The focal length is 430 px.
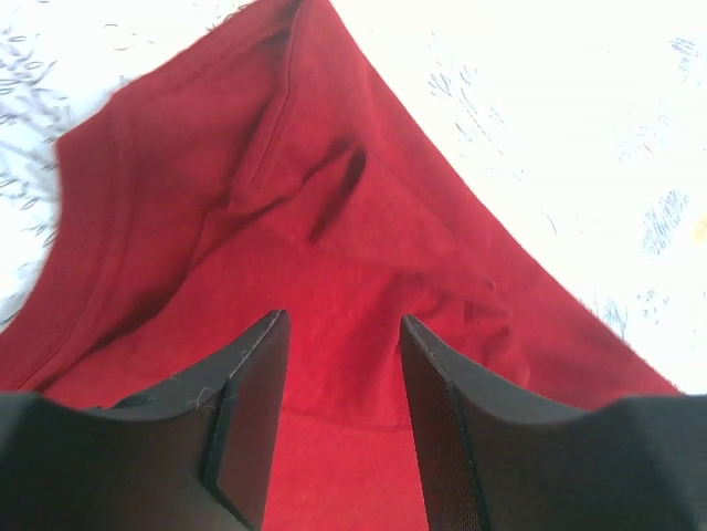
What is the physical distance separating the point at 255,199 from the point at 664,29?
10.31 inches

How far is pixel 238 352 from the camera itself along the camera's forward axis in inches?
4.06

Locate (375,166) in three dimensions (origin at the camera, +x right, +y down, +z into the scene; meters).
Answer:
(0.012, -0.041, 0.175)

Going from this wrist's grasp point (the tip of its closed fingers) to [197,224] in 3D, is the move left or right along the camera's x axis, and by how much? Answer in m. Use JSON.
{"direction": "left", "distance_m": 0.057}

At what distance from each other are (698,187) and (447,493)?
369 millimetres

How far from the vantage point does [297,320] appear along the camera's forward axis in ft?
0.667

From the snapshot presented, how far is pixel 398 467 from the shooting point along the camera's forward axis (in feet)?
0.908

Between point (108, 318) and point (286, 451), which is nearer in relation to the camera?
point (108, 318)

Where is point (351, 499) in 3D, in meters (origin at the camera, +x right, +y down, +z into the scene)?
(0.004, 0.143, 0.268)

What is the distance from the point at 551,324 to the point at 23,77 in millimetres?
306

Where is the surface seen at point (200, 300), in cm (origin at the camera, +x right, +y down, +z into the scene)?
(-5.9, 1.3, 17.8)

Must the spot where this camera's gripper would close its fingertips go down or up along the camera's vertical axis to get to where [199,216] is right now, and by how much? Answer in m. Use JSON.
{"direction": "up", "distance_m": 0.039}

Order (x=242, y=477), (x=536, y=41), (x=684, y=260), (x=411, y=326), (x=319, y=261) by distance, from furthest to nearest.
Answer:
(x=684, y=260)
(x=536, y=41)
(x=319, y=261)
(x=411, y=326)
(x=242, y=477)

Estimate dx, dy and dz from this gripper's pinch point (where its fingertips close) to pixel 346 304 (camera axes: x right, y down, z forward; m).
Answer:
(0.002, -0.001, 0.061)

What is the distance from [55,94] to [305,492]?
224 millimetres

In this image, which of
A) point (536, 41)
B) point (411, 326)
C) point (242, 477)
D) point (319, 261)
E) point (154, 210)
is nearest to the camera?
point (242, 477)

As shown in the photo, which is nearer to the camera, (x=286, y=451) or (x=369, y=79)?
(x=369, y=79)

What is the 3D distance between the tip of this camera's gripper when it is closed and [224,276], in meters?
0.059

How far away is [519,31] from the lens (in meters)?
0.210

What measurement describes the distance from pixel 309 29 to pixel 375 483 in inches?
10.00

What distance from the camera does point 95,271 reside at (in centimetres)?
16.3

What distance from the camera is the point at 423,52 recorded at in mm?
192

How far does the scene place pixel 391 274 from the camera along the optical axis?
0.214 m

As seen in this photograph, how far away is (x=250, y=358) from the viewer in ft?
0.323

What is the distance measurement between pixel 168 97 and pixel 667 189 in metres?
0.335

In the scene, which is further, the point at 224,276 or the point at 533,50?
the point at 533,50

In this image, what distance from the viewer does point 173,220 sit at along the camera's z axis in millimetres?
168
